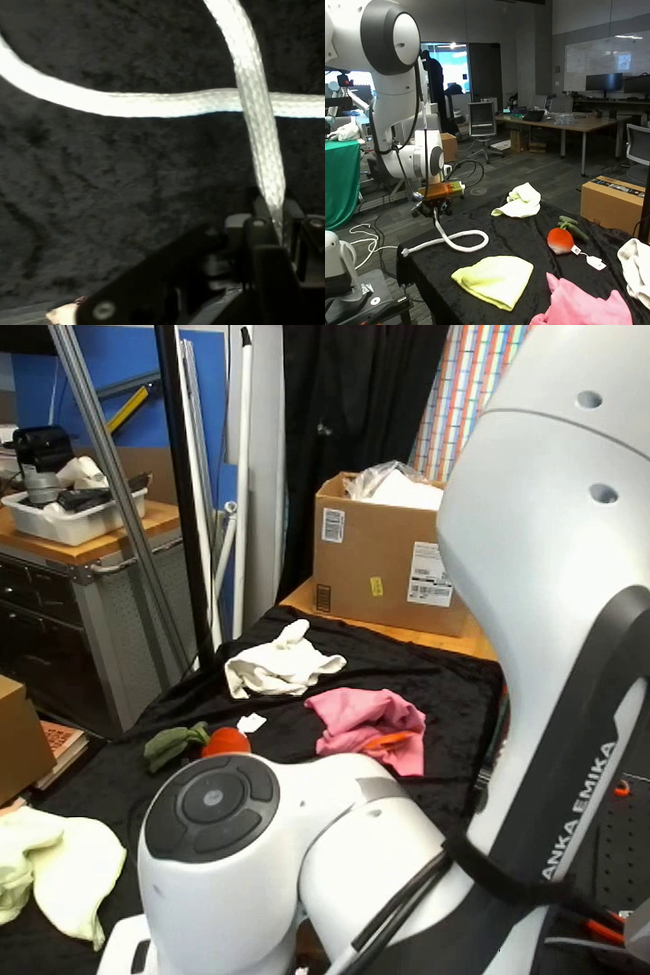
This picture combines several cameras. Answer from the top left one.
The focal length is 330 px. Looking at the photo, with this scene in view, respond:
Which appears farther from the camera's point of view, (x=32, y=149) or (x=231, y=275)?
(x=32, y=149)

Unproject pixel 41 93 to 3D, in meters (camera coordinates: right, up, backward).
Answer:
(-0.070, 0.041, -0.208)

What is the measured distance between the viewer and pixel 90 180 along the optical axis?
0.236m

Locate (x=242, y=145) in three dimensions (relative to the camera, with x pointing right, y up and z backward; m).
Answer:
(0.053, 0.011, -0.215)

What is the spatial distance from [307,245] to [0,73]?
19.5 centimetres

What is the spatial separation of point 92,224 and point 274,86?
0.160 metres

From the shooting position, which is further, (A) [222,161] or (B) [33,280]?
(B) [33,280]

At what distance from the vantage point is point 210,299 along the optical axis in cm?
11.8

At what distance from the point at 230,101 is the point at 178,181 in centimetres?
6.8

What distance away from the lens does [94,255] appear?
262 millimetres

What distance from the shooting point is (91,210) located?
0.807ft

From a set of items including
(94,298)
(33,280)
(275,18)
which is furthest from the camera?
(33,280)

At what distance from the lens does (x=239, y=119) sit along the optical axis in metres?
0.208

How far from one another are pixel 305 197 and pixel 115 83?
14.8cm

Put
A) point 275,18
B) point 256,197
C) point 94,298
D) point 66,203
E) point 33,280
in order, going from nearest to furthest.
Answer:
point 94,298, point 256,197, point 275,18, point 66,203, point 33,280

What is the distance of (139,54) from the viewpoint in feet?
0.654

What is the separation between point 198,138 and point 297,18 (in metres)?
0.092

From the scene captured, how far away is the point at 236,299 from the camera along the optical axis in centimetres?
8.9

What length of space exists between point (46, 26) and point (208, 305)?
17.2 cm

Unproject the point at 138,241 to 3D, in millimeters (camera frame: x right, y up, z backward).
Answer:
(-18, -59, -254)

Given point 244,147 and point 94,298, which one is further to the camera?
point 244,147

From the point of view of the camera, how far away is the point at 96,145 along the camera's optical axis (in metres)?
0.226

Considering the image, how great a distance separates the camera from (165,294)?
9.5 centimetres
